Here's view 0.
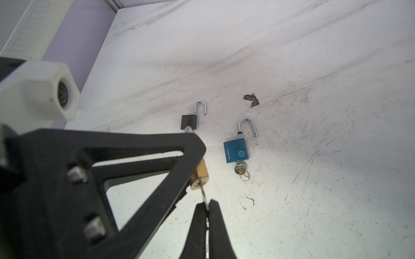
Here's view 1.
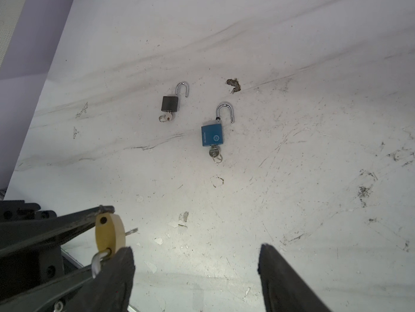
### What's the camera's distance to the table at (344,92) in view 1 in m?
0.32m

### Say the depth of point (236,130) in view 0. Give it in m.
0.28m

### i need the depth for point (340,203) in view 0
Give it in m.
0.21m

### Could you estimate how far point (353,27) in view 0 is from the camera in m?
0.26m

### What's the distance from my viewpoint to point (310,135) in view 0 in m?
0.24m

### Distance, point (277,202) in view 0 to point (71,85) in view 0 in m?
0.28m

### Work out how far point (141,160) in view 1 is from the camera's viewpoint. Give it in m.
0.41m

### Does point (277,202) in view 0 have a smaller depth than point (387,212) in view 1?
Yep

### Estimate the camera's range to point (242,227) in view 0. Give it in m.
0.24m

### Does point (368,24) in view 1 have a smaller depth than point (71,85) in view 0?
Nope

